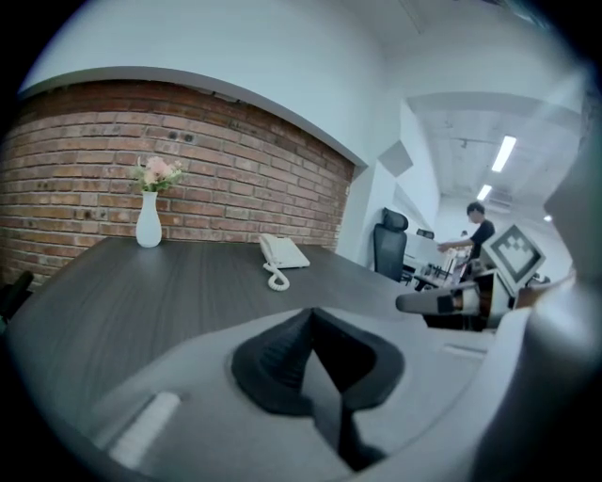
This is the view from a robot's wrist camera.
What's the range from the camera to the spot at (x=299, y=205)? Reply in plain English.
It's roughly 0.835 m from the lens.
Is the spot at (x=195, y=249) more than 0.33 m from where the picture was taken?
Yes
Find out if the spot at (x=422, y=188) is farther than 0.8 m from the camera
Yes
